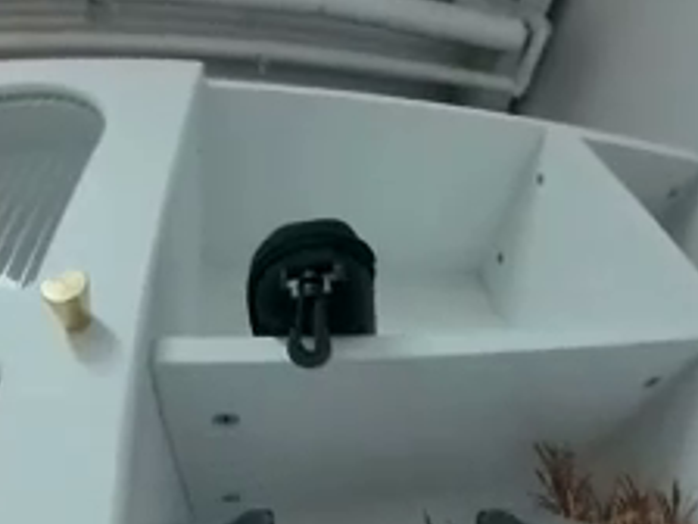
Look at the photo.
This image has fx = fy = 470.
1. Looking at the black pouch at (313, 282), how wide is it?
Around 0.060 meters.
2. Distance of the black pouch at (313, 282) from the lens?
Around 0.202 meters.
